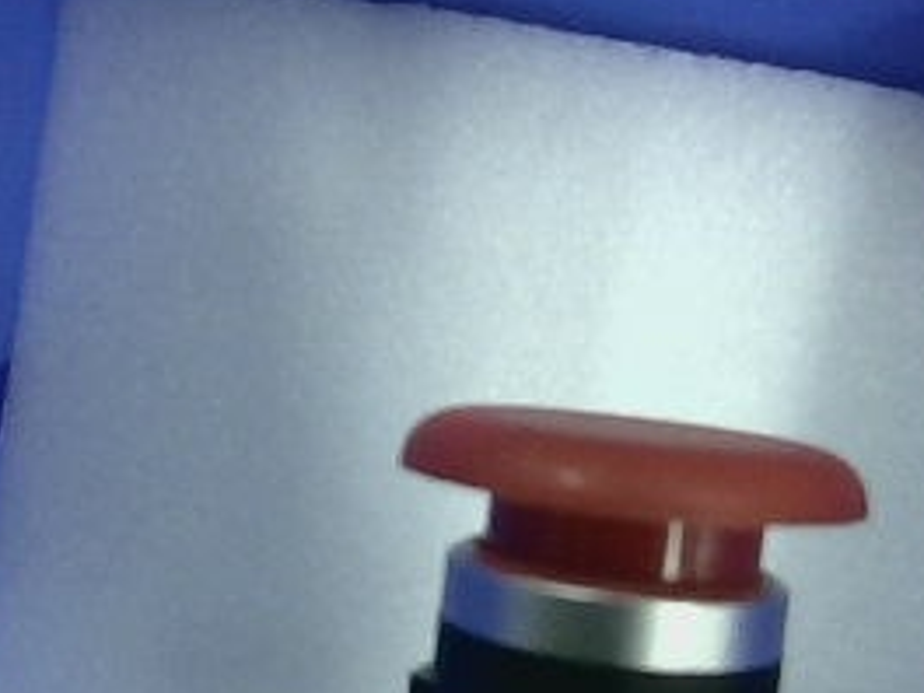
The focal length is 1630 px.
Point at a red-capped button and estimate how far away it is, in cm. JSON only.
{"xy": [607, 502], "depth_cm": 13.1}
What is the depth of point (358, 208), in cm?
20.3
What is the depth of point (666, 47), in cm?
19.9
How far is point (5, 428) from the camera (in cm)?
20.8
